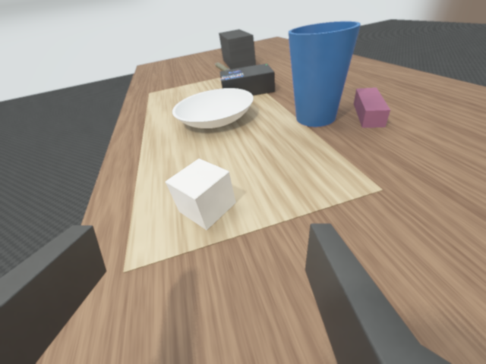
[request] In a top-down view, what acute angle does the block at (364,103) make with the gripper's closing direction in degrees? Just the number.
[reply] 77
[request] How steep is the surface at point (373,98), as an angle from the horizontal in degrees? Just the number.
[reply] 0
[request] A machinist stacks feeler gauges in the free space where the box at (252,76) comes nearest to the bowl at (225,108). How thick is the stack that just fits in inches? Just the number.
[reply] 0.5
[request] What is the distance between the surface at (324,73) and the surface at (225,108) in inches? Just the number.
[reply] 6.4
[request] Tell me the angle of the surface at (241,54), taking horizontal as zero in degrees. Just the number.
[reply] 90
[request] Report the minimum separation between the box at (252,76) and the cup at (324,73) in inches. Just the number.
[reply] 3.7
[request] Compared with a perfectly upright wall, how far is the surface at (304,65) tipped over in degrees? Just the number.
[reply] 6
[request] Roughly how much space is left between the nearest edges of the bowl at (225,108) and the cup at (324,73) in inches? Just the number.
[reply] 2.2
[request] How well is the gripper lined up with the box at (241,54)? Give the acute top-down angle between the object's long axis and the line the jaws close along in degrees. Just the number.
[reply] 77
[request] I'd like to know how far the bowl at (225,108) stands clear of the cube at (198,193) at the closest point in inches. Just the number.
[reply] 3.9
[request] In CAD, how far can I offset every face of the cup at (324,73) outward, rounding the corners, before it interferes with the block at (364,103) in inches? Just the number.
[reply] 1.0
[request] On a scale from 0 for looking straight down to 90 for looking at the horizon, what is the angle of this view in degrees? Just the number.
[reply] 50
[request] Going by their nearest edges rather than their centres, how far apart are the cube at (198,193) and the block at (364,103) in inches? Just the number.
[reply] 7.2
